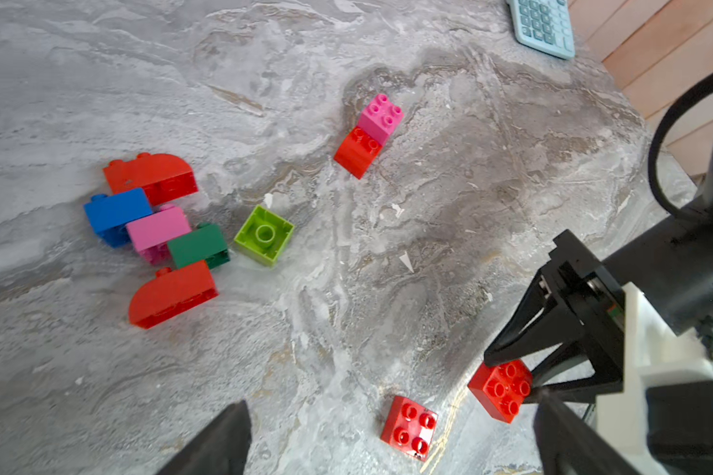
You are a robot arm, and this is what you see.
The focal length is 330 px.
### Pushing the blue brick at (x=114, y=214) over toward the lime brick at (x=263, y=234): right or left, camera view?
right

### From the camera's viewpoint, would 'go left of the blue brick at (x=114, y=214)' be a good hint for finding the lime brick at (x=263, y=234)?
no

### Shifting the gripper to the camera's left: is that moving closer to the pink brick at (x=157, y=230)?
yes

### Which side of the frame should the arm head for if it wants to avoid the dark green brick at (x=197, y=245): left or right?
right

